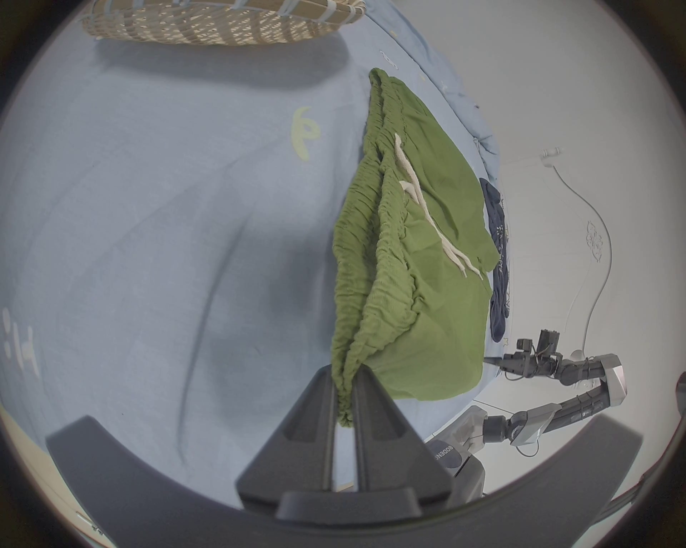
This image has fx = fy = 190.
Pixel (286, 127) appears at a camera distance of 4in.
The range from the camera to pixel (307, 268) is 5in.
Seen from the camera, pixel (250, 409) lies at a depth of 3in.
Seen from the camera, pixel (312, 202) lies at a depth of 5in.
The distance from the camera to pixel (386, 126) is 6in.
